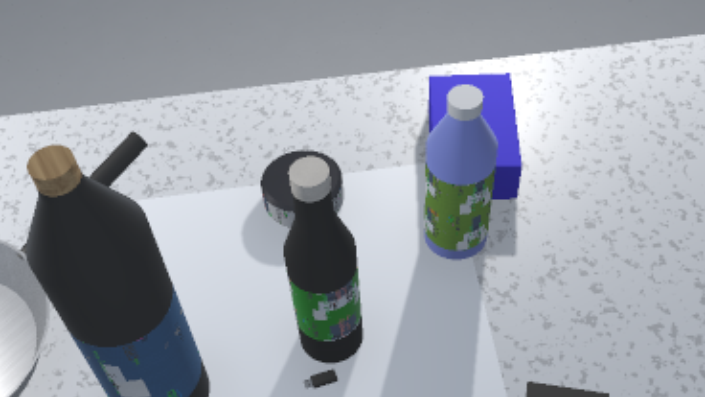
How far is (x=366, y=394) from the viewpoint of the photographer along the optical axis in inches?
30.74

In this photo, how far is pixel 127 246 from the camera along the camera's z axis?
59.5cm

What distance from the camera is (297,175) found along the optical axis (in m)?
0.645

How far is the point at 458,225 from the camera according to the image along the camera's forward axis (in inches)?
32.73

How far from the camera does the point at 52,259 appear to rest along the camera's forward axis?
1.910 feet

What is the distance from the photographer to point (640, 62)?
3.429ft

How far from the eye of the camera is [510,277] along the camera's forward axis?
0.859 m

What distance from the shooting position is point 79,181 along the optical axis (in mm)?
565

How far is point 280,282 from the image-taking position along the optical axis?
0.866m
